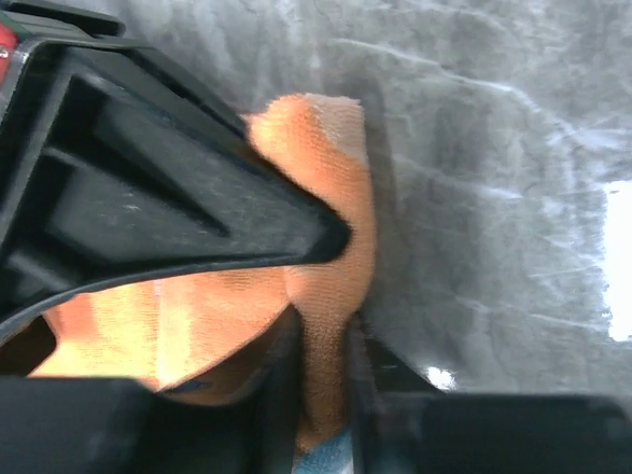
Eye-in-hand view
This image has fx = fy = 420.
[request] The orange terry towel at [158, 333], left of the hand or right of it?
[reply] Left
